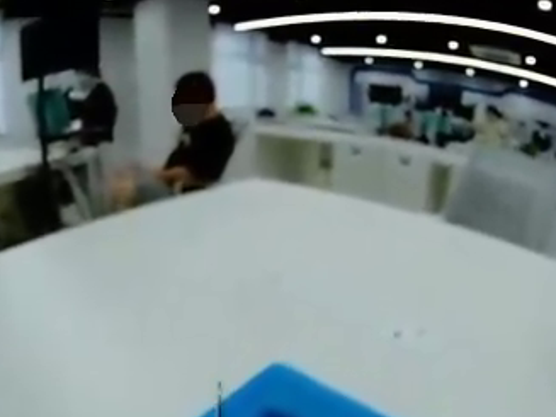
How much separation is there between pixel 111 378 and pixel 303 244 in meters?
0.449

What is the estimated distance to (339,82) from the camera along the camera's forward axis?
5.685m

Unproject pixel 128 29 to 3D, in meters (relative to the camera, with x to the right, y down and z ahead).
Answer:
(-1.733, -2.312, 3.849)

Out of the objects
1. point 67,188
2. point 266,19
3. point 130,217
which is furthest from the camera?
point 266,19

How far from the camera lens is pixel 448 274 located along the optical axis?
0.601 meters

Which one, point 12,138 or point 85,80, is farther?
point 12,138

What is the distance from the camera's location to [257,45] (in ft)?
16.943

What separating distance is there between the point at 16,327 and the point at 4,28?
416.8 cm

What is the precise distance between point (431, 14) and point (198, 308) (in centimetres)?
447.2

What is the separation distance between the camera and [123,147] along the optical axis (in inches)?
160.29

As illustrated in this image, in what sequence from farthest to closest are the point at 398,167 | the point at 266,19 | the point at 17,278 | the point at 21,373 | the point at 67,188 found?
1. the point at 266,19
2. the point at 398,167
3. the point at 67,188
4. the point at 17,278
5. the point at 21,373

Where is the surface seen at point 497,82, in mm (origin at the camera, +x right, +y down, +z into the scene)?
(3236, -1901, 4318)

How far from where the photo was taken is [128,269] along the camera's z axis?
54.6 cm

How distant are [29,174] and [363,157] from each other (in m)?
2.174

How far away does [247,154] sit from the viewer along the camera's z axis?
3089 millimetres

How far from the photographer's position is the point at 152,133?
3691 mm

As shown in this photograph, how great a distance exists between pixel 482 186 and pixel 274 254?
1.004 m

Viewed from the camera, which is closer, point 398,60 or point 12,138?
point 12,138

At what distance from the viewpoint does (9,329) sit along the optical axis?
14.03 inches

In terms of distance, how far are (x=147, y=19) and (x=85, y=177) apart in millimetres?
2204

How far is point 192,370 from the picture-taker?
341 millimetres

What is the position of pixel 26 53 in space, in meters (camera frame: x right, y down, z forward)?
(-1.283, -0.904, 1.469)

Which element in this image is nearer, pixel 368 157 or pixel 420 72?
pixel 368 157
